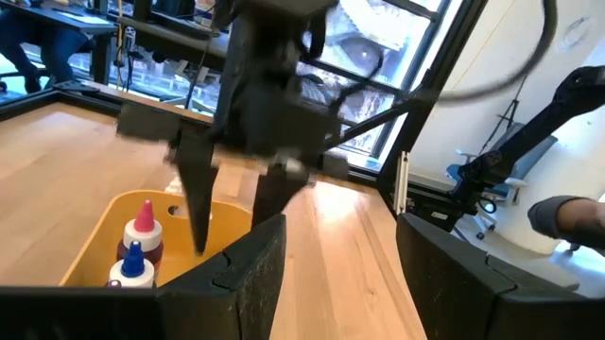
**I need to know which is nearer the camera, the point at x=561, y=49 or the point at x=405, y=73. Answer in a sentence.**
Between the point at x=561, y=49 and the point at x=405, y=73, the one more in the foreground is the point at x=561, y=49.

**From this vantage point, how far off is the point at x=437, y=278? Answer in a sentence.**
From the viewpoint of this photo, the point at x=437, y=278 is 0.077 meters away.

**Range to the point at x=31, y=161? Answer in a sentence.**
The distance from the camera to the point at x=31, y=161 comes out to 0.417 meters.

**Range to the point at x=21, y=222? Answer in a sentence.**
From the lens, the point at x=21, y=222 is about 0.326 meters away.

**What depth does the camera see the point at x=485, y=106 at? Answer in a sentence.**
The distance from the camera to the point at x=485, y=106 comes out to 2.658 meters.

